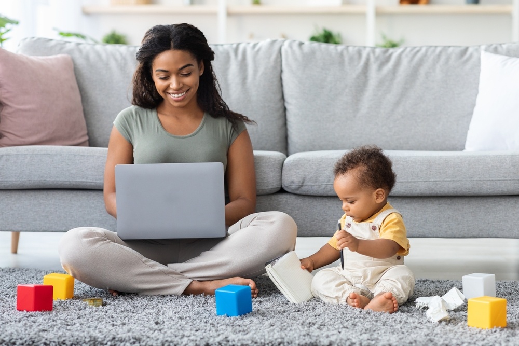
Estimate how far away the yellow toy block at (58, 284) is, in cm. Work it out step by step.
Edges: (43, 284), (74, 284)
Physical size ≈ 8.6 cm
Size in pixels = 74 − 43 = 31 px
Focal length ≈ 1240 px
Depth = focal length × physical size / size in pixels = 1240 × 8.6 / 31 = 344.0 cm
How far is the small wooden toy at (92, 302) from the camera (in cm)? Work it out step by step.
Edges: (82, 300), (102, 300)
Physical size ≈ 5.4 cm
Size in pixels = 102 − 82 = 20 px
Depth = focal length × physical size / size in pixels = 1240 × 5.4 / 20 = 334.8 cm
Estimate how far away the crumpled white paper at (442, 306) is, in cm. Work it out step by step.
Edges: (416, 307), (462, 293)
Physical size ≈ 12.8 cm
Size in pixels = √((462 − 416)² + (307 − 293)²) = 48 px
Depth = focal length × physical size / size in pixels = 1240 × 12.8 / 48 = 330.7 cm
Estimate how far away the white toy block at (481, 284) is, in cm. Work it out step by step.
Edges: (462, 286), (495, 286)
Physical size ≈ 9.1 cm
Size in pixels = 495 − 462 = 33 px
Depth = focal length × physical size / size in pixels = 1240 × 9.1 / 33 = 341.9 cm
